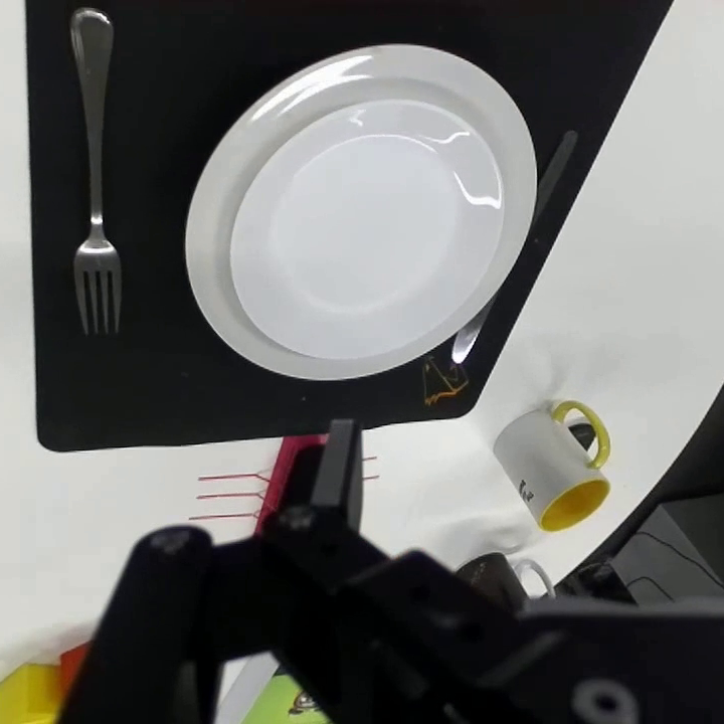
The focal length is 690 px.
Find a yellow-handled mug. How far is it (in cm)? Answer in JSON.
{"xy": [544, 464], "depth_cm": 67.0}
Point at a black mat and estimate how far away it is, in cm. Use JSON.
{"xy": [127, 403], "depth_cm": 48.9}
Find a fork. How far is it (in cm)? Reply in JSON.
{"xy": [96, 192], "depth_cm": 37.8}
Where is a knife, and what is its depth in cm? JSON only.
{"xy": [554, 170], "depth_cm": 50.6}
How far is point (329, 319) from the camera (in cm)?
49.9
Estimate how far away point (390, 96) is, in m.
0.399
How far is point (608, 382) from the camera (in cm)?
73.5
